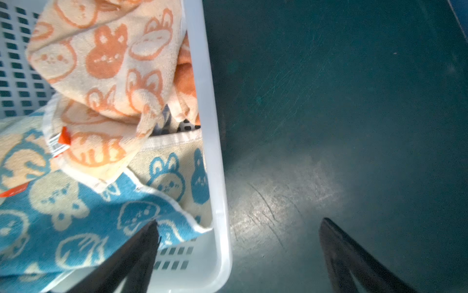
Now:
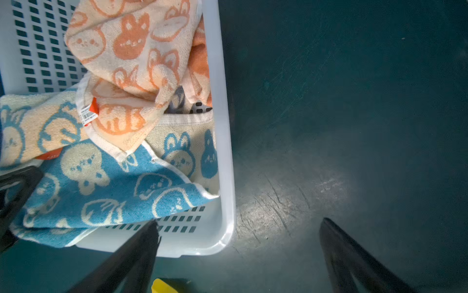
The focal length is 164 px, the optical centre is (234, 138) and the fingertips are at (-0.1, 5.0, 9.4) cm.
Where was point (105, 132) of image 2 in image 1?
[80, 164]
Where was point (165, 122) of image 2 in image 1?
[149, 146]
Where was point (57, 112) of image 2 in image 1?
[20, 142]
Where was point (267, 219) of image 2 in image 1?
[262, 237]
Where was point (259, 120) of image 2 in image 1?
[251, 136]
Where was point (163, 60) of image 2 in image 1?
[144, 83]
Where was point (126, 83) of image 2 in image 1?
[102, 106]
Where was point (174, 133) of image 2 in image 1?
[160, 156]
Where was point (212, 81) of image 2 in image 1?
[200, 104]
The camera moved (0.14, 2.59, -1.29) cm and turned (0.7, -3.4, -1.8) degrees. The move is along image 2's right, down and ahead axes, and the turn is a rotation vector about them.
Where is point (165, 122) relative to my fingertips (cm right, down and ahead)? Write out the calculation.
Match in image 1: (149, 146)
Lens distortion: small
Corrected for the turn = (149, 146) rotated by (-0.7, 3.4, 1.8) degrees = (161, 145)
Shift in y = 145 - 122 = 23 px
Pixels from centre = 145 - 138 = 7 px
Depth = (focal length * move down - pixels from centre * move ahead) / shift = (164 * 2.59 - 7 * (-1.29)) / 23 = (424.76 - (-9.03)) / 23 = 433.79 / 23 = 18.9 cm
Right of the camera ~ -8.0 cm
Down from the camera ~ -1.7 cm
Offset = (right, down, depth) - fingertips = (-8.0, -1.7, 18.9) - (-0.1, 5.0, 9.4) = (-7.9, -6.7, 9.5) cm
Between the fingers? no
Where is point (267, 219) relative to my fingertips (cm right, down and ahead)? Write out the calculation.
Match in image 1: (262, 237)
Lens distortion: small
Corrected for the turn = (262, 237) rotated by (-0.7, 3.4, 1.8) degrees = (269, 242)
Shift in y = 242 - 219 = 23 px
Pixels from centre = 242 - 138 = 104 px
Depth = (focal length * move down - pixels from centre * move ahead) / shift = (164 * 2.59 - 104 * (-1.29)) / 23 = (424.76 - (-134.16)) / 23 = 558.92 / 23 = 24.3 cm
Right of the camera ~ 4.9 cm
Down from the camera ~ 11.2 cm
Offset = (right, down, depth) - fingertips = (4.9, 11.2, 24.3) - (-0.1, 5.0, 9.4) = (5.0, 6.2, 14.9) cm
Between the fingers? no
